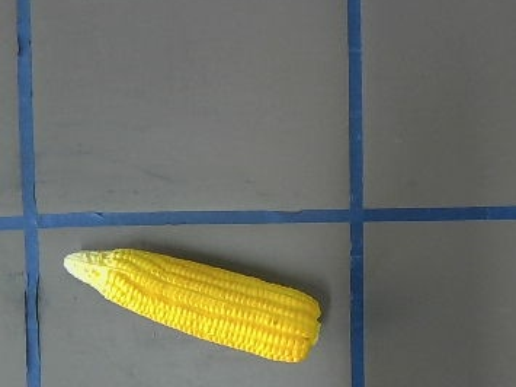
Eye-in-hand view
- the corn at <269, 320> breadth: 1.9 in
